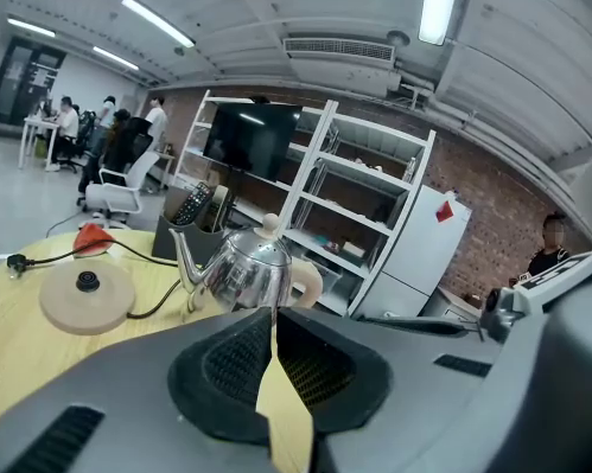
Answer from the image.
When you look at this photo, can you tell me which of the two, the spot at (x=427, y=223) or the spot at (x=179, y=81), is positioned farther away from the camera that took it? the spot at (x=179, y=81)
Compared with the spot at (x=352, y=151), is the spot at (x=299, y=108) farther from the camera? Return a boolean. false
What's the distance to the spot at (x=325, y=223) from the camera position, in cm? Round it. 227cm
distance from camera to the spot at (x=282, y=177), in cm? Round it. 241cm
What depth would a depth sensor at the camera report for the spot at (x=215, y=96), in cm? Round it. 273cm
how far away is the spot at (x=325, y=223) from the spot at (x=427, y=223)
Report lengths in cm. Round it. 117cm
